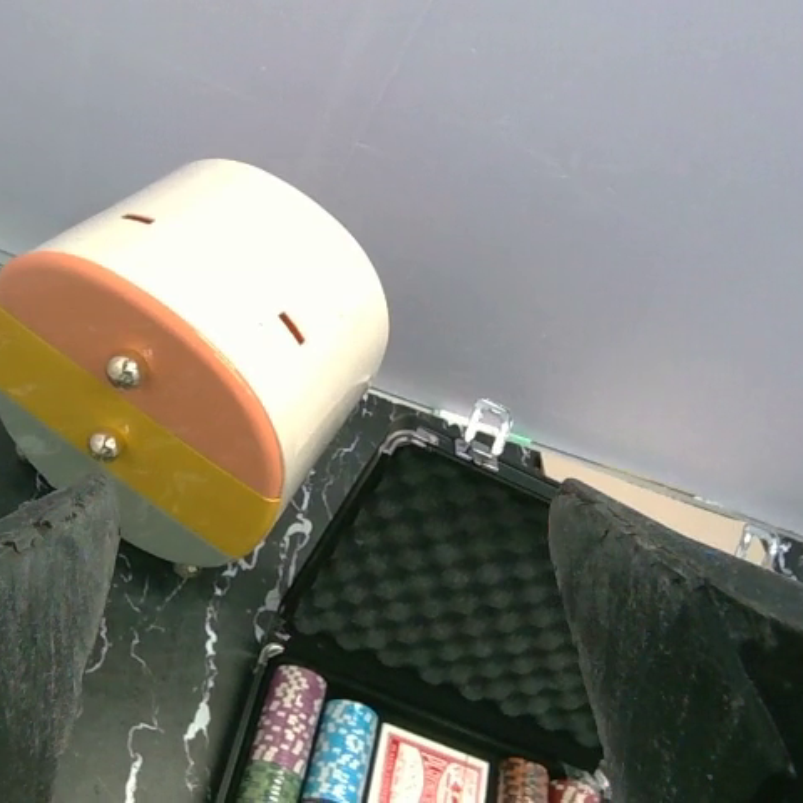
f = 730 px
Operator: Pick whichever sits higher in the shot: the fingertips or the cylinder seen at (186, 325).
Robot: the cylinder seen at (186, 325)
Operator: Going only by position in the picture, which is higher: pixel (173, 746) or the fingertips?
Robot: the fingertips
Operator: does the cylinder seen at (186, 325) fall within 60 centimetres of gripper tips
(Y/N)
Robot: Y
